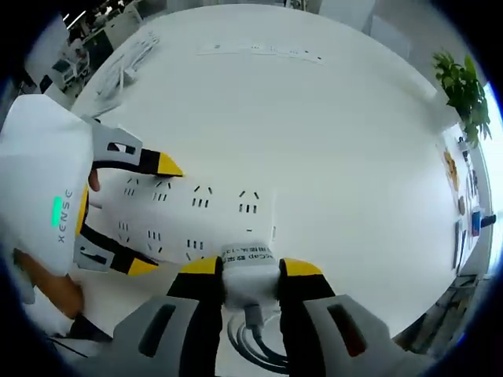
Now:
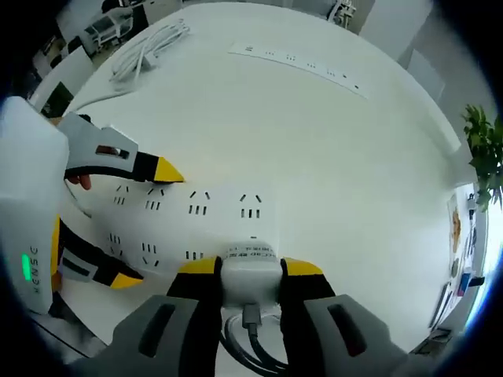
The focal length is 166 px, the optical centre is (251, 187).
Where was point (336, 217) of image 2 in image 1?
[326, 167]
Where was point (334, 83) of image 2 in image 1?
[299, 60]
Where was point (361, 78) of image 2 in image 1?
[325, 51]
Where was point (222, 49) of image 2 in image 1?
[193, 53]
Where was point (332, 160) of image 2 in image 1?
[309, 121]
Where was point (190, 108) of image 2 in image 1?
[176, 105]
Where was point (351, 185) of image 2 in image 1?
[333, 139]
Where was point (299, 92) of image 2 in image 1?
[269, 73]
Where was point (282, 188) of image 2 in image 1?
[270, 151]
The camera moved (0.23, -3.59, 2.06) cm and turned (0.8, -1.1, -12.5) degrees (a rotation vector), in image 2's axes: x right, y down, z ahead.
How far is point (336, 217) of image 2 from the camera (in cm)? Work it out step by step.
In image 1: (326, 167)
Lens distortion: too large to triangulate
Estimated depth ≈ 17.4 cm
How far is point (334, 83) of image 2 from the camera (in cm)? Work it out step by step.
In image 1: (299, 60)
Lens distortion: too large to triangulate
Estimated depth ≈ 23.6 cm
